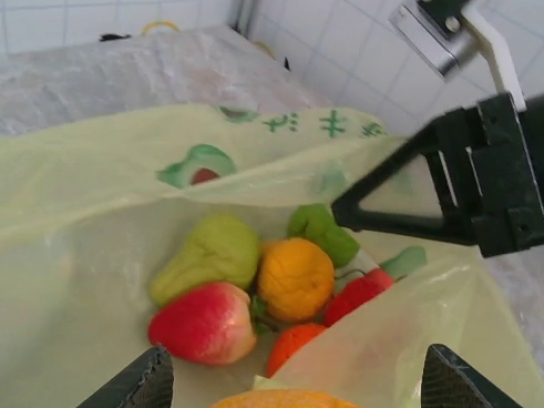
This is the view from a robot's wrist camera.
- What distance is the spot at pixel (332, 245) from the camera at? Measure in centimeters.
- Estimated at 37.6 cm.
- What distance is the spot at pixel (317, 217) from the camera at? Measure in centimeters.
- Estimated at 38.2 cm.
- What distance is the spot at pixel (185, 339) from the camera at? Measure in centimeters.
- Estimated at 29.5 cm.
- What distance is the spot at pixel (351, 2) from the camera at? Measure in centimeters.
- Estimated at 66.3 cm.
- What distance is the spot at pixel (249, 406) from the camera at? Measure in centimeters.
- Estimated at 8.5 cm.
